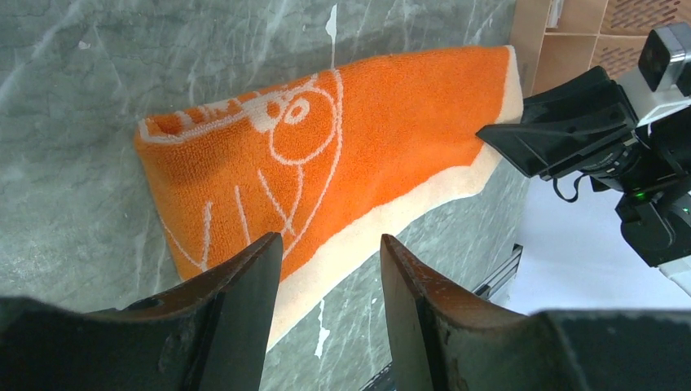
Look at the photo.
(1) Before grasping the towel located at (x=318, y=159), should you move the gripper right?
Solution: No.
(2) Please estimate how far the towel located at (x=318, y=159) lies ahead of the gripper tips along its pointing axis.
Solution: Around 92 millimeters to go.
